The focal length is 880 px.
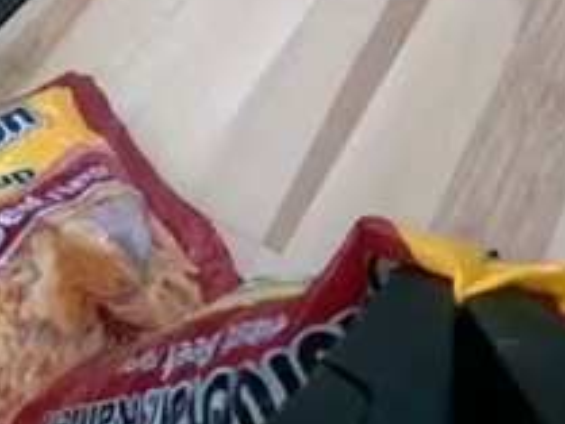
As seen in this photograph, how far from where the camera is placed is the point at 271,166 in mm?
340

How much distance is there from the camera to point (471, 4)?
0.396 m

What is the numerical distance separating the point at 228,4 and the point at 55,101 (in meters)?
0.101

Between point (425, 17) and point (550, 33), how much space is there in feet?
0.197

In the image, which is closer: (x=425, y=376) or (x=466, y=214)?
(x=425, y=376)

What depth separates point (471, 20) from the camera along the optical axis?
39.0 cm

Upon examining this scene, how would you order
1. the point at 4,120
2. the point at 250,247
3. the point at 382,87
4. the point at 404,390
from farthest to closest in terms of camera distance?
the point at 382,87 > the point at 250,247 > the point at 4,120 > the point at 404,390

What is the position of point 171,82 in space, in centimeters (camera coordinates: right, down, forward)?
(-4.3, -5.2, 35.2)

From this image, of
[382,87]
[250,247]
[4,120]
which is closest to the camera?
[4,120]

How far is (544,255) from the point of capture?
33.8cm

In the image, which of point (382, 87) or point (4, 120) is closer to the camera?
point (4, 120)

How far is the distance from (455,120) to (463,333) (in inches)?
11.31

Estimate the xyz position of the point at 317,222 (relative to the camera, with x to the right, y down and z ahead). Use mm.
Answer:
(14, 4, 332)

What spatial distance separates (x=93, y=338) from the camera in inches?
10.41

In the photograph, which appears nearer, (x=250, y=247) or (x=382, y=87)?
(x=250, y=247)

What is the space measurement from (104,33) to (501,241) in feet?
0.588

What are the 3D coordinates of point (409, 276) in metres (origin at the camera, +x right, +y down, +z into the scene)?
(0.014, 0.007, 0.097)

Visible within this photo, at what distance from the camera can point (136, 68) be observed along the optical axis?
353mm

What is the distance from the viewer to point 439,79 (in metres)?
0.372

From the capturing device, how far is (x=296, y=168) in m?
0.341

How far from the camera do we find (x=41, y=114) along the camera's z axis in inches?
11.83

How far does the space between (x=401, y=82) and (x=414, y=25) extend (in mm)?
33

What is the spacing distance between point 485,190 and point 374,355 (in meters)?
0.282
